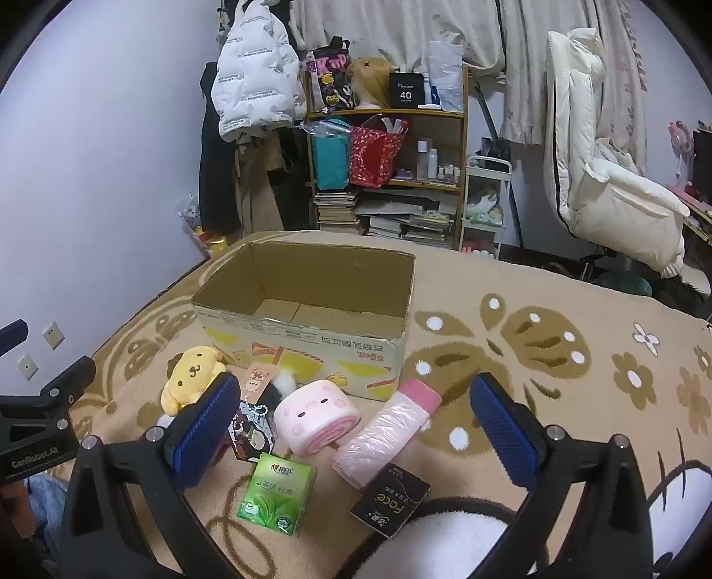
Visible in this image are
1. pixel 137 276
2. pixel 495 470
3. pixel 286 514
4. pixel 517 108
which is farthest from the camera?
pixel 137 276

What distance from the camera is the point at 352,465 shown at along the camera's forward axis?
0.743 feet

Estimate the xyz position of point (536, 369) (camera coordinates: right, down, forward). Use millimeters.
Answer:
(247, 102, 307)

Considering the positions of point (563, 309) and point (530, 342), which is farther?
point (563, 309)

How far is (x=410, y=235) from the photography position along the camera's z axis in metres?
1.259

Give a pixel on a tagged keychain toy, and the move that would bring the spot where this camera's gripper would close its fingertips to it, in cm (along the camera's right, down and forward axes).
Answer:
(254, 414), offset (-10.6, 8.7, 12.3)

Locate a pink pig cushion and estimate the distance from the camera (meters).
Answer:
(316, 417), 0.236 meters

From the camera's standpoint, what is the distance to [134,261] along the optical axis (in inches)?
37.22

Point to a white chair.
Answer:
(614, 187)

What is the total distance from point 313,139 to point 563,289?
1.073 m

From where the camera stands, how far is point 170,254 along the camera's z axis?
1.133 metres

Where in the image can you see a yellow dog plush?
(192,372)

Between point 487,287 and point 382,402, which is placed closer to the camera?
point 382,402

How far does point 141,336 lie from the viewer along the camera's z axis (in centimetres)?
39.8

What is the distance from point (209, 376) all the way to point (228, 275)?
0.138 m

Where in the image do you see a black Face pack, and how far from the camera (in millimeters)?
(392,499), 194 millimeters

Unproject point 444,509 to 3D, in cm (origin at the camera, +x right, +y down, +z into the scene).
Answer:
(8.4, 20.3, 19.1)

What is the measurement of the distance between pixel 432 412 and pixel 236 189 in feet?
3.947

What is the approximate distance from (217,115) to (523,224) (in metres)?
1.573

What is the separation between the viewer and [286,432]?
0.772 ft

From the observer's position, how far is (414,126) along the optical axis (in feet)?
3.659

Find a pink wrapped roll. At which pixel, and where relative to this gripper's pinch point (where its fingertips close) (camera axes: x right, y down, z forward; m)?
[387, 430], offset (0.031, 0.101, 0.126)

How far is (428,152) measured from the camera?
42.02 inches
